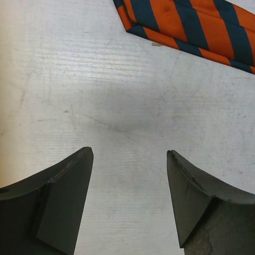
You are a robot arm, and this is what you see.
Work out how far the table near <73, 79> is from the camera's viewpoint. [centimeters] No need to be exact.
Approx. 23 centimeters

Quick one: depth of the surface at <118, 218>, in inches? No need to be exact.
Approx. 11 inches

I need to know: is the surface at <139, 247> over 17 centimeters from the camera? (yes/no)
Yes

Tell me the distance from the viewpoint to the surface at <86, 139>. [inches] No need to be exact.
Approx. 10 inches

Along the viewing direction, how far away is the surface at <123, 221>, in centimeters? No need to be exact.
Approx. 27 centimeters

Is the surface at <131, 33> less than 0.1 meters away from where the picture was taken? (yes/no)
No

